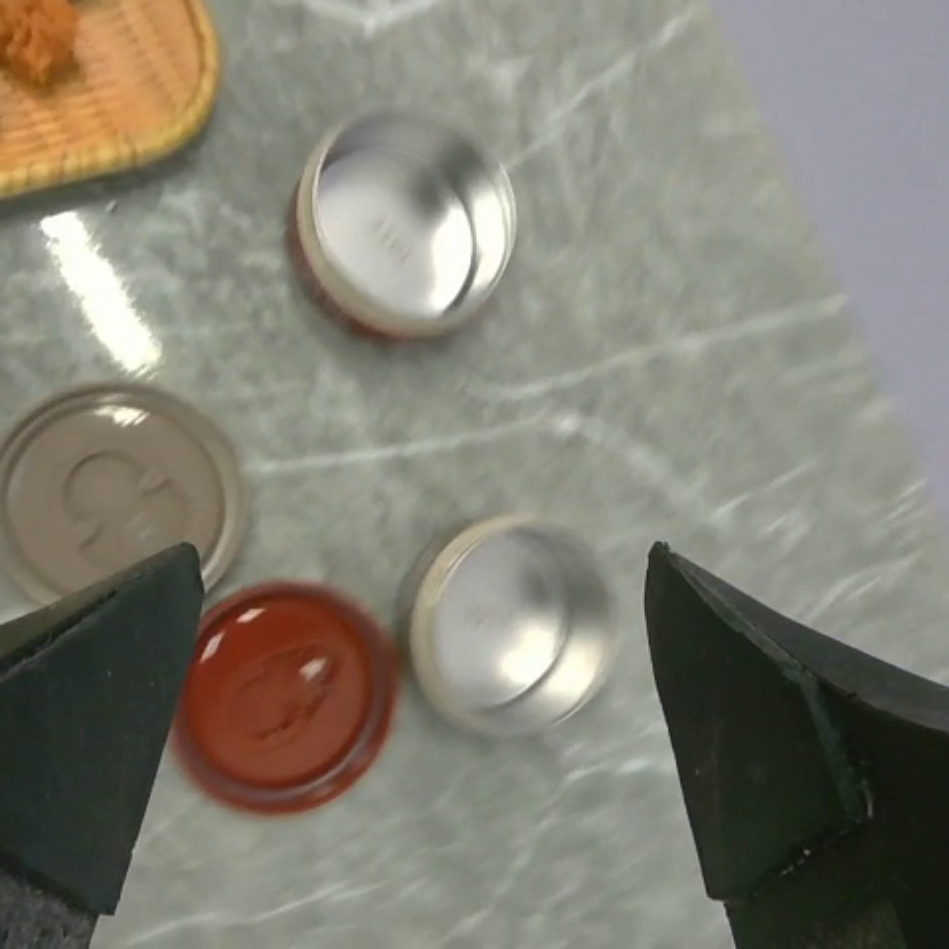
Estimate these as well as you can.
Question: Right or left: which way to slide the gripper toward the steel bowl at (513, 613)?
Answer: Right

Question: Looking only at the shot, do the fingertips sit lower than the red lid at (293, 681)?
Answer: No

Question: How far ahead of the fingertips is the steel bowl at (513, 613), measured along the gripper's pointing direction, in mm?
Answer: About 147 mm

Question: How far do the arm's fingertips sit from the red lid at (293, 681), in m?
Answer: About 0.280 m

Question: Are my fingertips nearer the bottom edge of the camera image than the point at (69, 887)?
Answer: No

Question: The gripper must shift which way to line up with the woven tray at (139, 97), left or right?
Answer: Left

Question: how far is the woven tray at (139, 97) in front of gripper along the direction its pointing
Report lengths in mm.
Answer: About 302 mm

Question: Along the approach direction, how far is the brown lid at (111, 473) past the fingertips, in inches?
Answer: About 6.1 in

